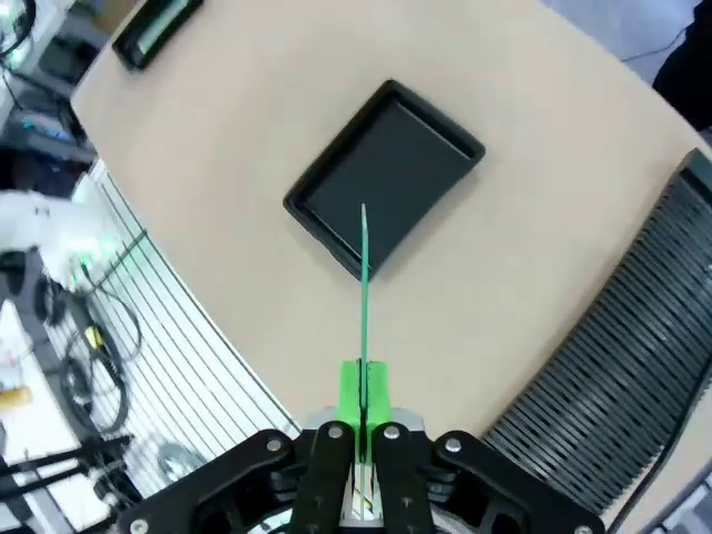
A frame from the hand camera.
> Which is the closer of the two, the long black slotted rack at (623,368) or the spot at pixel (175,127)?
The long black slotted rack at (623,368).
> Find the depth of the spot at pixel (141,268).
71.1cm.
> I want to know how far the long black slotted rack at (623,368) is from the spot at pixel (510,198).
22.2cm.
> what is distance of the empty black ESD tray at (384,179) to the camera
43.8cm.
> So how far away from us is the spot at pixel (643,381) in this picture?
33.4cm.
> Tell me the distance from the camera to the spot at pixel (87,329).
72.2cm.
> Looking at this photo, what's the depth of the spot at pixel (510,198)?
40.2cm.
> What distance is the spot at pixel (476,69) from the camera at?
41.2cm.
